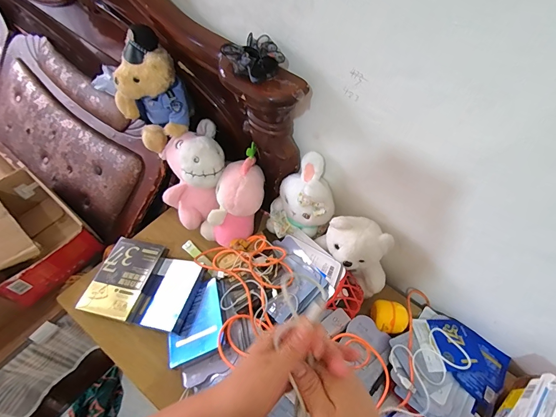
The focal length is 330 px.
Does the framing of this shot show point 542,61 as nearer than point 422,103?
Yes

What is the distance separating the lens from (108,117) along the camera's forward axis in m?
0.894

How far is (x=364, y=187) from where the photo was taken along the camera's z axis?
68.0 cm

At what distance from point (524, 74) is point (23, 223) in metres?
1.172

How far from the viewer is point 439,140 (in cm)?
47.9

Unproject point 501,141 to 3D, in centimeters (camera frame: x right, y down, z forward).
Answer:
(28.8, -8.6, 40.5)

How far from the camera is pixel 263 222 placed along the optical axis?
34.80 inches

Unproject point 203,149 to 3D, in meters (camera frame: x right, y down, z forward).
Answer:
(-0.154, -0.123, 0.725)

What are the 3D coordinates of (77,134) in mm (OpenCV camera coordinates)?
(-523, -194, 941)

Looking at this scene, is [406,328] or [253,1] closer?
[253,1]

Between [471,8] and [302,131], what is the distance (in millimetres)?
379

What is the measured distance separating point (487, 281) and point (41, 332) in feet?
3.312

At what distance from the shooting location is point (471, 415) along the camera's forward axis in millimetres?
605

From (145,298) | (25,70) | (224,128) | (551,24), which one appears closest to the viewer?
(551,24)

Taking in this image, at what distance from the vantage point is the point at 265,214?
886mm

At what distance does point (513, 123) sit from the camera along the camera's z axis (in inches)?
15.11

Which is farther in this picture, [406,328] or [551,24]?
[406,328]

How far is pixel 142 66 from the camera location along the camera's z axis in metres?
0.700

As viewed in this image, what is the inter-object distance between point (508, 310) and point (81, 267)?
38.44 inches

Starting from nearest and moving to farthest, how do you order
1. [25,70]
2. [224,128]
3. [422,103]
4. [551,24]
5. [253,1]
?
[551,24] < [422,103] < [253,1] < [224,128] < [25,70]

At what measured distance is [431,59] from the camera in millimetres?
412

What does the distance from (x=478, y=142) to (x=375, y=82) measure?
172 millimetres

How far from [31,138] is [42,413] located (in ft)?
2.577
